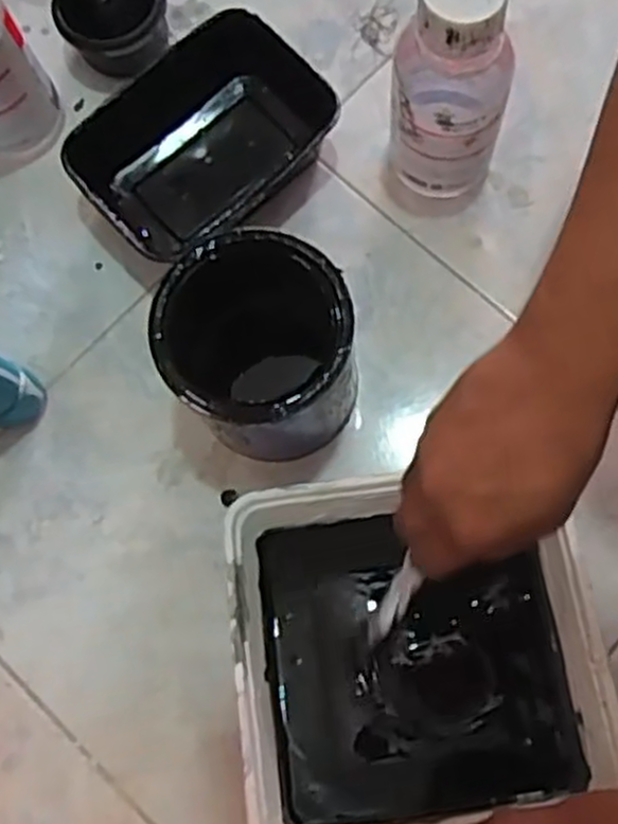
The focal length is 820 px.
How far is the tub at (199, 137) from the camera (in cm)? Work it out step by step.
Endpoints: (106, 220), (301, 56)
Physical size ~ 17.8 cm
Apparent size = sqrt((301 - 106)**2 + (220 - 56)**2) = 255 px
Distance from the camera = focal length * physical size / apparent size = 820 * 17.8 / 255 = 57.2 cm
